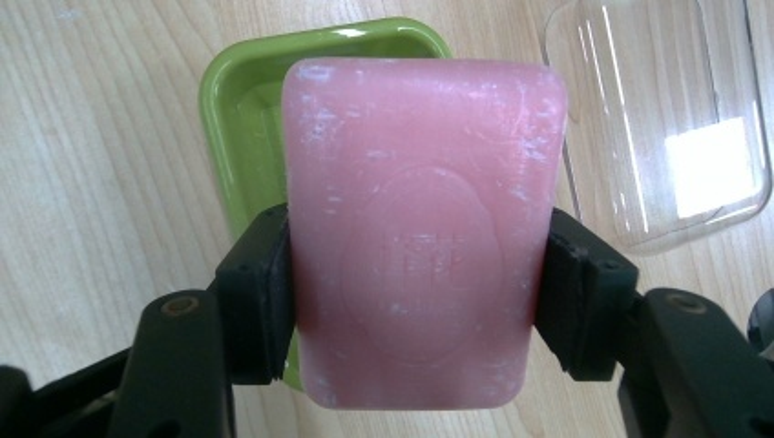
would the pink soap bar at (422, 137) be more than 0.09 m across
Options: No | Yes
No

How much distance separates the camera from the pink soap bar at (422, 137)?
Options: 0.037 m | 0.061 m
0.061 m

